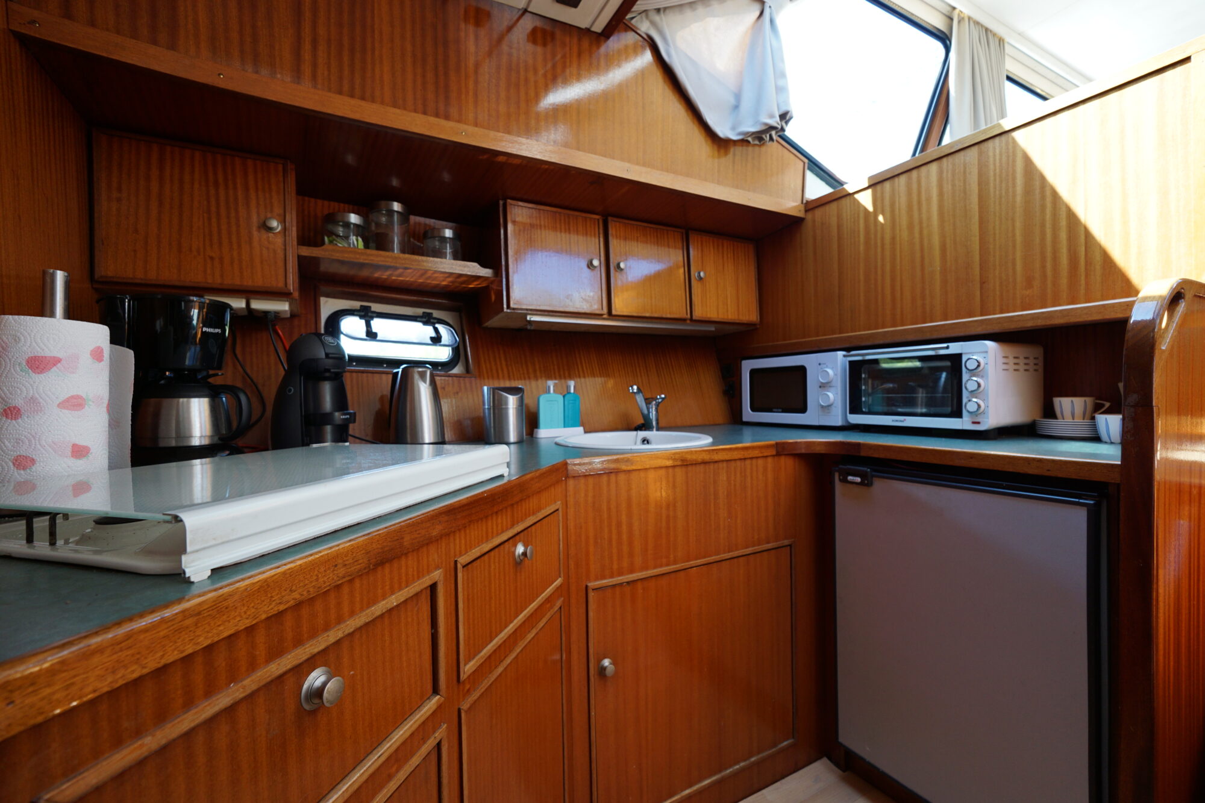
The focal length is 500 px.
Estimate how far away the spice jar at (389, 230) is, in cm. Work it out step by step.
Edge pixels: (388, 200), (388, 252)
Physical size ≈ 16.0 cm
Size in the image = 252 - 200 = 52 px
Depth = focal length · physical size / size in the image = 500 · 16.0 / 52 = 153.8 cm
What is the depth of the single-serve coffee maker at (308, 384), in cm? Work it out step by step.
Edge pixels: (313, 333), (313, 444)
Physical size ≈ 25.6 cm
Size in the image = 444 - 333 = 111 px
Depth = focal length · physical size / size in the image = 500 · 25.6 / 111 = 115.3 cm
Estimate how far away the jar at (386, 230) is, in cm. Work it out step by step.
Edge pixels: (388, 200), (388, 252)
Physical size ≈ 16.0 cm
Size in the image = 252 - 200 = 52 px
Depth = focal length · physical size / size in the image = 500 · 16.0 / 52 = 153.8 cm
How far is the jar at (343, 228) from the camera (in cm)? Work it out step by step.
Edge pixels: (324, 228), (366, 228)
Physical size ≈ 12.7 cm
Size in the image = 366 - 324 = 42 px
Depth = focal length · physical size / size in the image = 500 · 12.7 / 42 = 151.2 cm
